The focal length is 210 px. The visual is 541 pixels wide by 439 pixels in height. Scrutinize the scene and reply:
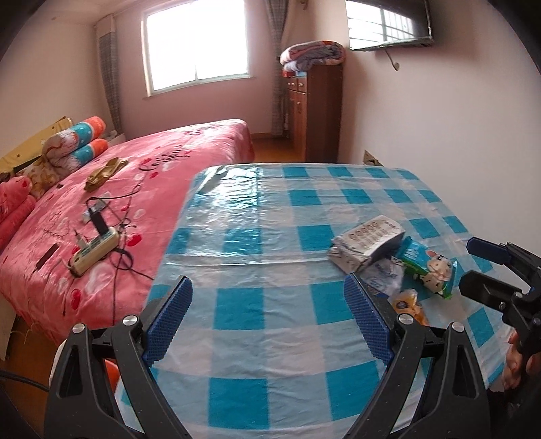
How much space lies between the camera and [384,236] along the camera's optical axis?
264 millimetres

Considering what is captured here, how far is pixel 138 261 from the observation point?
1.323 feet

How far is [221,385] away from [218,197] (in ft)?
1.072

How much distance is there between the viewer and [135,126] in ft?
7.520

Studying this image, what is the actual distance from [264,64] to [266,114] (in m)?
0.694

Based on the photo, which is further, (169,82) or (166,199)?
(169,82)

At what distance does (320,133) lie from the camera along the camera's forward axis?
158.9 centimetres

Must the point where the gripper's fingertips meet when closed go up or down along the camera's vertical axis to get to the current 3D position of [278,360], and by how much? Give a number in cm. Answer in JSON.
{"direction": "down", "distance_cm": 10.3}

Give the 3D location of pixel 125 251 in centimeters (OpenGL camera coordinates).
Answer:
(-35.8, -7.8, -43.2)

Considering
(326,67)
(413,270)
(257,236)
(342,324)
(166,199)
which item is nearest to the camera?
(342,324)

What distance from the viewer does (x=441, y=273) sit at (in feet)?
0.656

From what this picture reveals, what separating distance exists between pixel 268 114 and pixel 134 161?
196.3 cm

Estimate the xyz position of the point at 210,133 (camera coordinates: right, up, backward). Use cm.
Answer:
(-36.3, 55.9, -121.7)

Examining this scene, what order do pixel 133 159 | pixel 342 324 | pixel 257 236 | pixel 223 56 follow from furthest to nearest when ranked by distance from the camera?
pixel 223 56
pixel 133 159
pixel 257 236
pixel 342 324

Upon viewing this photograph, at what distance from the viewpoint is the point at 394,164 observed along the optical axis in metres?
0.920

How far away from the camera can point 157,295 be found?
0.225 metres

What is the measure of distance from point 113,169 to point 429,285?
1.323 metres

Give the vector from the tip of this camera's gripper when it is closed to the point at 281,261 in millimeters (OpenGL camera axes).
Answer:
(19, -21, -143)

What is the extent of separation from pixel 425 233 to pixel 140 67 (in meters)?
3.265

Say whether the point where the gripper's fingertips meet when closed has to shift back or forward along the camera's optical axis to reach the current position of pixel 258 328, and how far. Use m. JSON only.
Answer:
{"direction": "forward", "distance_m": 0.069}

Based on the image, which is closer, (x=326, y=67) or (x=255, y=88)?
(x=326, y=67)

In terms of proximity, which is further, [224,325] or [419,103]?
[419,103]

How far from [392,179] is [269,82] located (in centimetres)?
238.5

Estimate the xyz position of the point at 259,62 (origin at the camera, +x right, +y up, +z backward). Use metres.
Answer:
(-0.097, 1.954, -2.016)

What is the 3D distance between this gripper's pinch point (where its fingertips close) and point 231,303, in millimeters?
120

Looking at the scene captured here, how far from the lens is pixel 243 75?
2.137 m

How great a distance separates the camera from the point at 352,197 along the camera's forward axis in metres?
0.394
